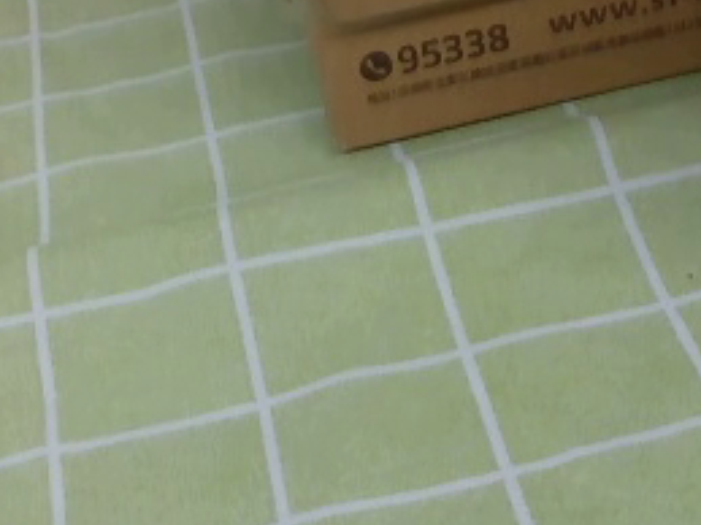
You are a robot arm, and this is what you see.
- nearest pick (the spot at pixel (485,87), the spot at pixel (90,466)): The spot at pixel (90,466).
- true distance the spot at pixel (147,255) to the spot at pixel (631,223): 12.3 centimetres.
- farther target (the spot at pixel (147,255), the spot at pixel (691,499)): The spot at pixel (147,255).
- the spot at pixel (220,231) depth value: 42.3 centimetres.
